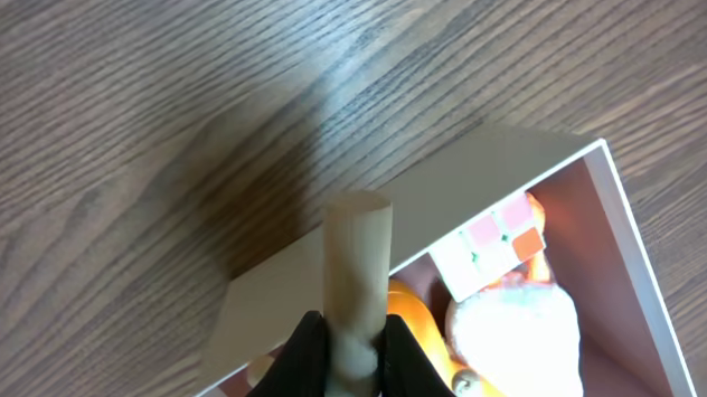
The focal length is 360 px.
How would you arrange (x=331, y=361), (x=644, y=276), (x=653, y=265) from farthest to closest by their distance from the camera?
(x=653, y=265) > (x=644, y=276) > (x=331, y=361)

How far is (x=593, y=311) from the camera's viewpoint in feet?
0.780

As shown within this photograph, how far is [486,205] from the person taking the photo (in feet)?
0.473

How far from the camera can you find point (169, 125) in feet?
0.666

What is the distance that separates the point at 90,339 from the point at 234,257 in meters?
0.106

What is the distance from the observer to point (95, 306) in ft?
0.734

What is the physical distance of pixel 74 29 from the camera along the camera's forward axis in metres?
0.184

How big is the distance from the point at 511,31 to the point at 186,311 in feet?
0.872

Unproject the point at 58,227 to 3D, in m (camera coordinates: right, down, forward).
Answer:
(-0.169, 0.017, 0.208)

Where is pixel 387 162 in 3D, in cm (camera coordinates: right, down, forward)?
(2.1, -2.2, 22.4)

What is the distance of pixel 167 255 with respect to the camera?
222 millimetres

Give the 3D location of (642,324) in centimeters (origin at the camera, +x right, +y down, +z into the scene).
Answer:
(15.8, 6.9, 19.5)

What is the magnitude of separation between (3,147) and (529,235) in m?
0.281

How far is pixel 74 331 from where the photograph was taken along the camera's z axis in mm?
226

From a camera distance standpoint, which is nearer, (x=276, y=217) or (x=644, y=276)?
(x=644, y=276)

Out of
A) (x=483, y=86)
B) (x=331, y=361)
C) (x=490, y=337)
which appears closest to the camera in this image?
(x=331, y=361)

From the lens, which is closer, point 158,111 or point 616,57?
point 158,111

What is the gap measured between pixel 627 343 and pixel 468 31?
215 mm

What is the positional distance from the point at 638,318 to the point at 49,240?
0.334 meters

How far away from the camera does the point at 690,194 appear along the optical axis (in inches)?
10.44

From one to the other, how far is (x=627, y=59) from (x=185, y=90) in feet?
0.891

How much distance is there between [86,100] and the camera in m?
0.193
